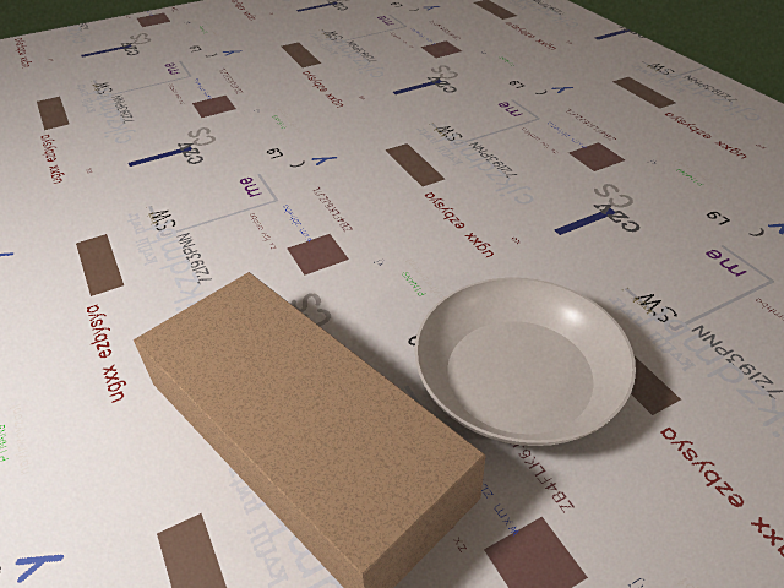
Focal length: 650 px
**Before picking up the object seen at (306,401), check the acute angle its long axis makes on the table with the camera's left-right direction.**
45 degrees

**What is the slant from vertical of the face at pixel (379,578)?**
0 degrees

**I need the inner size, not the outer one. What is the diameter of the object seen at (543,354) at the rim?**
140 millimeters

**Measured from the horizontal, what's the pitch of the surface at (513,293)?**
52 degrees

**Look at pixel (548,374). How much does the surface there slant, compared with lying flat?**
0 degrees

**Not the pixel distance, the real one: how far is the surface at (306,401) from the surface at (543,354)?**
175 millimeters

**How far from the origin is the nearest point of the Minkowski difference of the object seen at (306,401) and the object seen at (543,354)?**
18 millimeters

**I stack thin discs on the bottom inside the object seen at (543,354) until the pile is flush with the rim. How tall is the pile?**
24 millimeters

